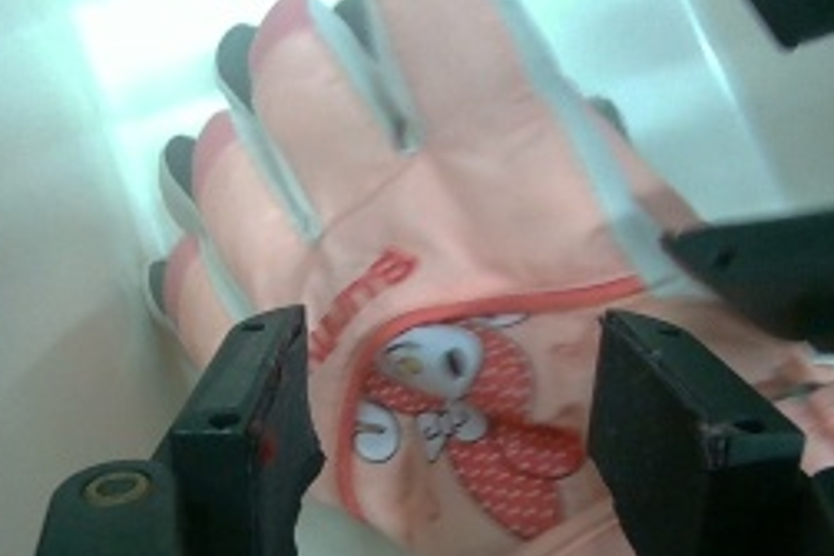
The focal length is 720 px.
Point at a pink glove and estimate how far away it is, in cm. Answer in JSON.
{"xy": [415, 193], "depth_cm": 11.0}
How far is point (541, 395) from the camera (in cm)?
10.3
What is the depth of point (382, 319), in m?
0.106
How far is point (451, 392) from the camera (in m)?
0.105
